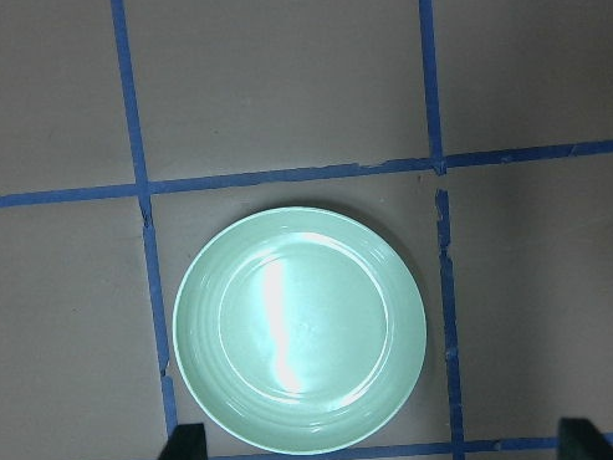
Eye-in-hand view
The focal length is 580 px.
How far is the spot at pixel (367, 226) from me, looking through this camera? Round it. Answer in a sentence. The camera's distance to the spot at pixel (367, 226) comes out to 18 inches.
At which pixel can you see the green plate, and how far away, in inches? (301, 330), 19 inches
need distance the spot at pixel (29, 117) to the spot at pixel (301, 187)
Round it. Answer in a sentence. Between the spot at pixel (29, 117) and the spot at pixel (301, 187), the distance is 9 inches.
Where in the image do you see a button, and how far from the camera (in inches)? I can't tell, because I don't see any button.
